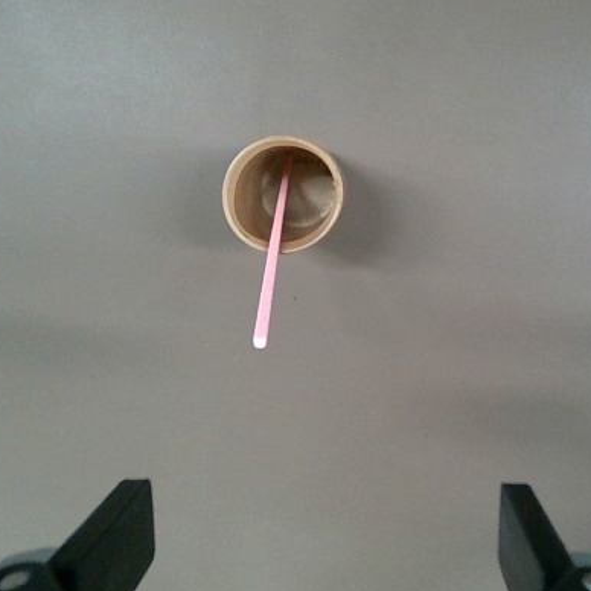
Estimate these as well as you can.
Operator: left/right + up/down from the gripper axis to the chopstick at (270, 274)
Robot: Shift 5.1 centimetres left and 4.0 centimetres up.
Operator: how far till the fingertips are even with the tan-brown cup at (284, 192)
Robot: Around 30.5 centimetres forward.
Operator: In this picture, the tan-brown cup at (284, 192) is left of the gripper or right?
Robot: From what I can see, left.
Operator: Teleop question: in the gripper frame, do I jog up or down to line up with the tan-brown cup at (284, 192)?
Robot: Move up.
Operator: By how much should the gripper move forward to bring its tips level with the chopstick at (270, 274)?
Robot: The chopstick at (270, 274): 22.1 centimetres.
